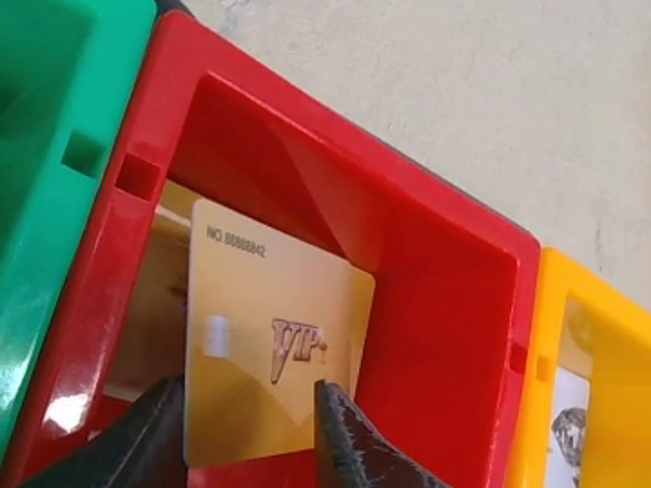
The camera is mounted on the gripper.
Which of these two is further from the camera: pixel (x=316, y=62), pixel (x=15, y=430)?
Pixel (x=316, y=62)
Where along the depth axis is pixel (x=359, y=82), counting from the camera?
Around 0.273 meters
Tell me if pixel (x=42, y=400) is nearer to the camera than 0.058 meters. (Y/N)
N
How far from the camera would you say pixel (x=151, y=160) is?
Around 0.125 meters
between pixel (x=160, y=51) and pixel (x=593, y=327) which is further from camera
Pixel (x=593, y=327)
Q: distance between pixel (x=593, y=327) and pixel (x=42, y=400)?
Around 0.173 meters
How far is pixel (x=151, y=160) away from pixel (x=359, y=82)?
Around 0.161 meters
